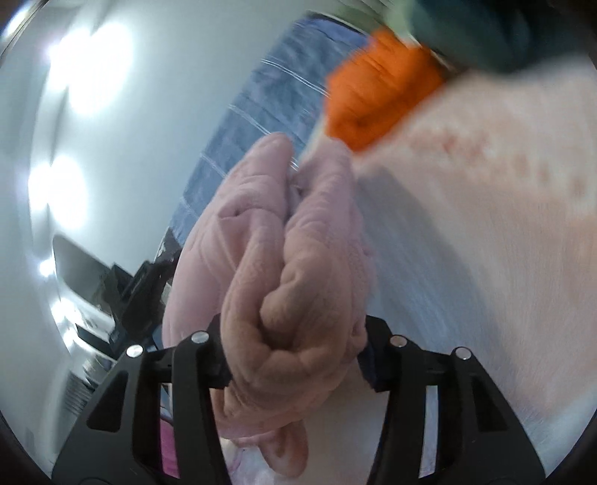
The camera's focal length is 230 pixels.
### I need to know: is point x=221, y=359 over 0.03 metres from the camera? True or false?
True

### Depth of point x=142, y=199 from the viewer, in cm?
131.2

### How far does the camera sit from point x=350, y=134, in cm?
29.6

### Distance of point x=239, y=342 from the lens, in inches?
2.8

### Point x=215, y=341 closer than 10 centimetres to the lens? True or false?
True

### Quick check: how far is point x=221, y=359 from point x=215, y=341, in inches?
0.4

